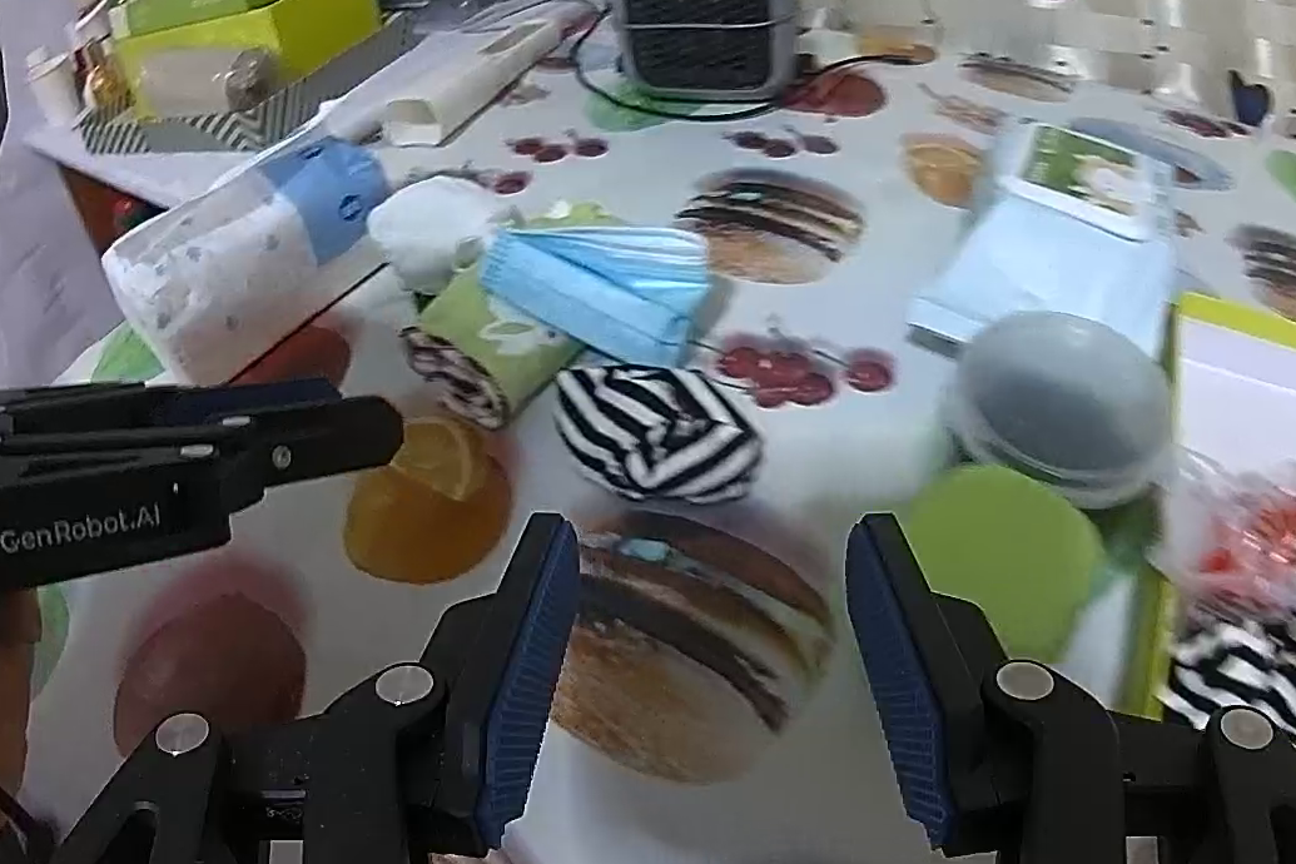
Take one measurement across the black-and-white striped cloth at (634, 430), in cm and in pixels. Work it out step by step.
Actual size: about 7.1 cm
Endpoints: (557, 426), (759, 439)
Size in the image = sqrt((759 - 557)^2 + (439 - 426)^2) = 202 px
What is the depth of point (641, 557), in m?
0.240
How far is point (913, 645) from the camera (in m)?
0.085
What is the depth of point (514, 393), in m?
0.278
